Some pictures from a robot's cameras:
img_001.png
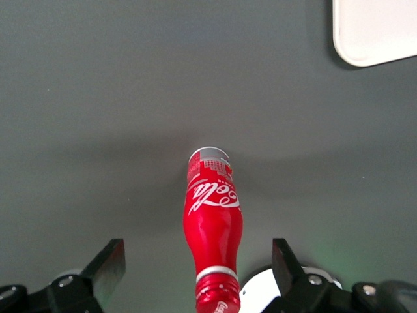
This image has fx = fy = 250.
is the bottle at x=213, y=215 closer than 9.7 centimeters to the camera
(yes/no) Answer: No
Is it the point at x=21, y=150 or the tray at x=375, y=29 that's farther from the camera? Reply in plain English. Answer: The point at x=21, y=150 is further.
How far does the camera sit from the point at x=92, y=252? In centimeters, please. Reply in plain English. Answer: Around 35.9 centimeters.
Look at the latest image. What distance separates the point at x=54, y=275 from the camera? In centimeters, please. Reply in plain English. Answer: Its depth is about 37.6 centimeters.
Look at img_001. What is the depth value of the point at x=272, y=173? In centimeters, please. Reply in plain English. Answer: Somewhere near 31.7 centimeters.
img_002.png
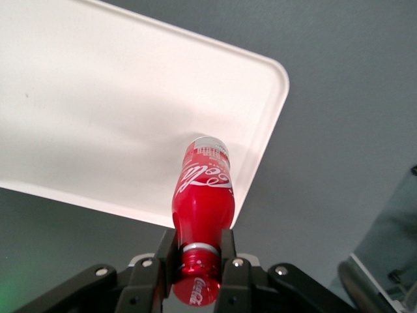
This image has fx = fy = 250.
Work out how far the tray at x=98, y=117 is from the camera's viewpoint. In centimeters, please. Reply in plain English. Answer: 31.2 centimeters, roughly.
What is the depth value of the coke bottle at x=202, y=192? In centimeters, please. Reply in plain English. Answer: 17.9 centimeters, roughly.
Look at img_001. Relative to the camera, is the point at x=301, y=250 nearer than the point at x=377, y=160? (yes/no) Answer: No
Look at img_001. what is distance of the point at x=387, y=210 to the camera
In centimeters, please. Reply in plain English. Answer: I'd estimate 35.1 centimeters.
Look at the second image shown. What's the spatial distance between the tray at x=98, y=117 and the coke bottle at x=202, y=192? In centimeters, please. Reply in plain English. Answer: Straight line: 20.3 centimeters.
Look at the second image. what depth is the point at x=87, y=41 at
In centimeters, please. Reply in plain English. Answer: 27.9 centimeters or so.
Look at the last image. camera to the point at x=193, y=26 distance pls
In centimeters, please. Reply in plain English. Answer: Maybe 28.0 centimeters.
